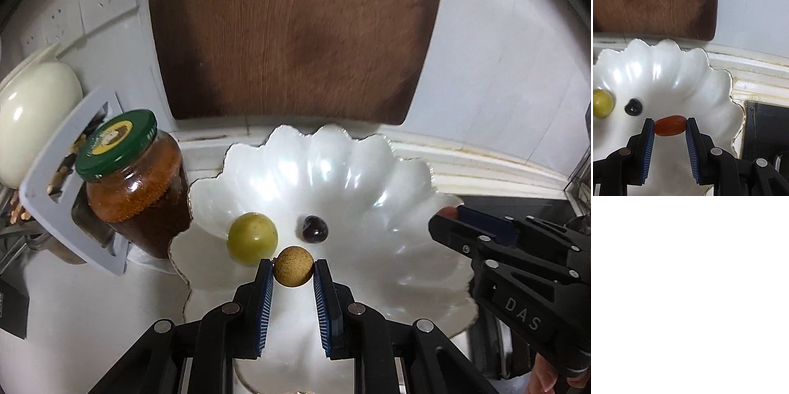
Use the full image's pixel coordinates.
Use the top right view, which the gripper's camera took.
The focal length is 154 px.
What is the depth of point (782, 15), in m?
0.167
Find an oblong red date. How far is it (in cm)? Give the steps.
Location: (670, 125)
Edge pixels: (669, 116), (671, 136)
Size in pixels = √((671 − 669)² + (136 − 116)²) = 20 px
Physical size ≈ 1.6 cm
Depth = focal length × physical size ÷ size in pixels = 154 × 1.6 ÷ 20 = 12.3 cm
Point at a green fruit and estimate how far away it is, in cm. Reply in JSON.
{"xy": [599, 100], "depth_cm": 22.9}
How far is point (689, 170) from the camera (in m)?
0.176
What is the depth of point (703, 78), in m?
0.241
